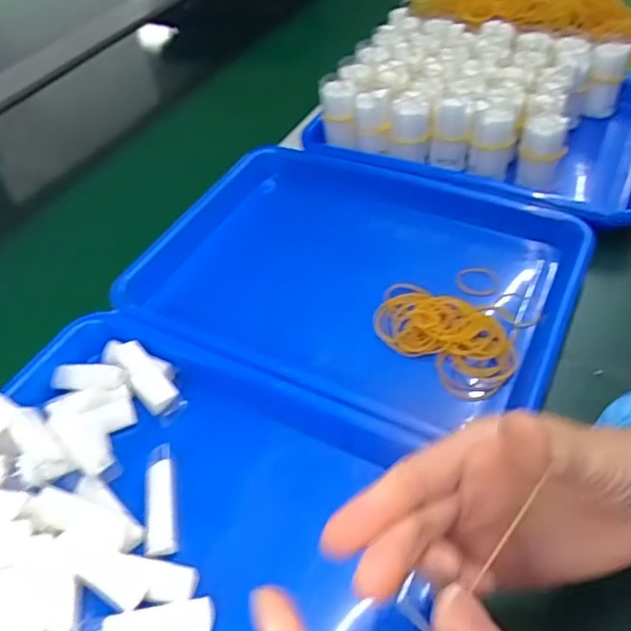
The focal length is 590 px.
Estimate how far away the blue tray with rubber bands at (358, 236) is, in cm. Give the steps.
Opposite edges: (124, 272), (543, 404)
Real size ≈ 37.1 cm
Size in the image = √((543 - 124)² + (404 - 272)²) = 439 px
Depth = focal length × real size / size in the image = 590 × 37.1 / 439 = 49.9 cm
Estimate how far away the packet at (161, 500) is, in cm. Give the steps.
Opposite edges: (162, 444), (162, 556)
Real size ≈ 6.8 cm
Size in the image = 556 - 444 = 112 px
Depth = focal length × real size / size in the image = 590 × 6.8 / 112 = 35.8 cm
